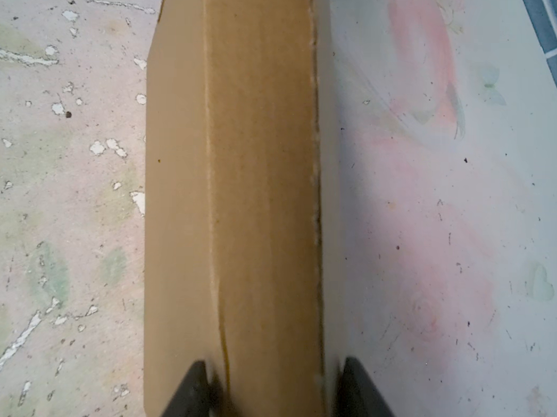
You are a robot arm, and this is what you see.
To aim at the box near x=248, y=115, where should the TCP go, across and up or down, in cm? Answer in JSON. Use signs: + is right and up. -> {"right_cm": -0.4, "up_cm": 5.7}
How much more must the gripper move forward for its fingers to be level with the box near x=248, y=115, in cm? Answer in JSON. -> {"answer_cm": 3.1}
